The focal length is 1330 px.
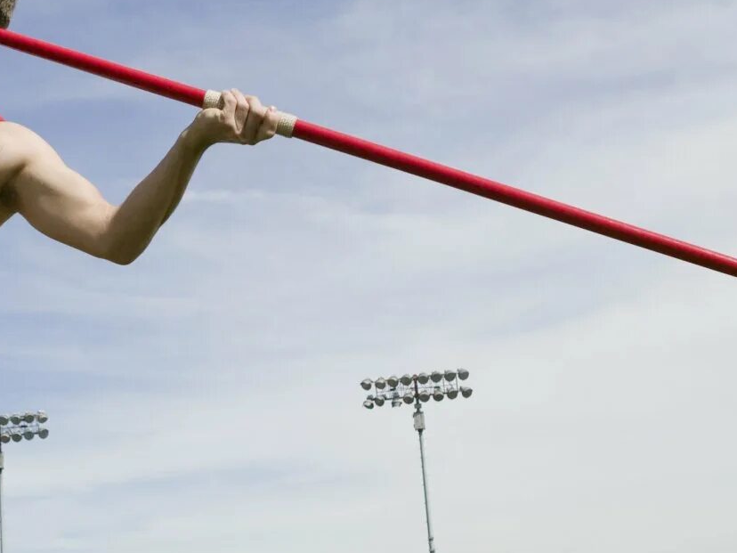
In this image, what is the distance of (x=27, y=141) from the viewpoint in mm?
3804

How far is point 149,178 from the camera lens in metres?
3.43

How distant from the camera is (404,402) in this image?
39.6 metres

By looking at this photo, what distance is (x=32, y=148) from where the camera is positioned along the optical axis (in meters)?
3.78

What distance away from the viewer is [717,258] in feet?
12.5

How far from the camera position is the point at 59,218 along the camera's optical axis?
3647mm

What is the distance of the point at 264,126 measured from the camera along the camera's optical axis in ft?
11.1

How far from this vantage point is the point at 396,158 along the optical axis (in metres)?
3.60

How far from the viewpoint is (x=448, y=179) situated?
360 centimetres

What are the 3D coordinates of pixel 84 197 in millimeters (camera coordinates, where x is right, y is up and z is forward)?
(-788, 222, 3634)
